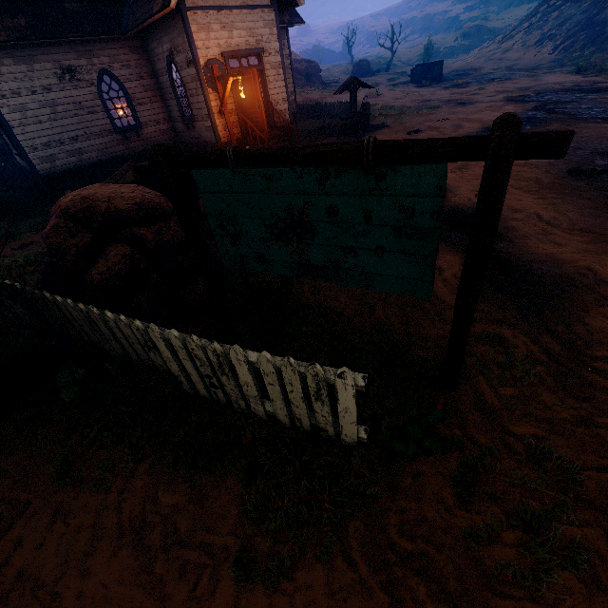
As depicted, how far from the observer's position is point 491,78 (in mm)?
26344

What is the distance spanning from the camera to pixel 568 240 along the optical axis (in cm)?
493

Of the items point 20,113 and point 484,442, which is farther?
point 20,113

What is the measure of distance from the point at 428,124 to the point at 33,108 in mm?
16246

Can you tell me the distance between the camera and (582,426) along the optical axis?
262cm

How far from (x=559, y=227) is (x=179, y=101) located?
47.4 ft

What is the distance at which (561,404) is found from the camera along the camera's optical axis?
110 inches

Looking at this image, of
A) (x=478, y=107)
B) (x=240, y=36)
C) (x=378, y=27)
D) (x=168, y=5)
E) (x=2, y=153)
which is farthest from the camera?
(x=378, y=27)

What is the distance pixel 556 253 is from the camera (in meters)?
4.70

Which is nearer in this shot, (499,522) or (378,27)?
(499,522)

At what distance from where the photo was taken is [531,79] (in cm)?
2328

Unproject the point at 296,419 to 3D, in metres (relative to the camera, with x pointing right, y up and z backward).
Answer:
(-0.07, -1.07, -2.82)

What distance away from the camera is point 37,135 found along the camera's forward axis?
1157cm

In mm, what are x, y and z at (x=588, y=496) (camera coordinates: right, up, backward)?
(2080, -1407, -2223)

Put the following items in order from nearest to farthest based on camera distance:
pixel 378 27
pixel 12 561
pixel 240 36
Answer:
pixel 12 561 < pixel 240 36 < pixel 378 27

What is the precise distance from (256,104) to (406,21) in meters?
90.2

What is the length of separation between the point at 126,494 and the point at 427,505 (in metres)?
2.55

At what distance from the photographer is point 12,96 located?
10805mm

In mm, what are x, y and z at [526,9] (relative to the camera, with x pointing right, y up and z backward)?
(42022, 55641, -57344)

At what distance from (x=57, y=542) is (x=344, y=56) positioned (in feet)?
314

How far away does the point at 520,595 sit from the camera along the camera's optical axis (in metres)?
1.88

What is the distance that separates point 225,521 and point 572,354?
3.75m
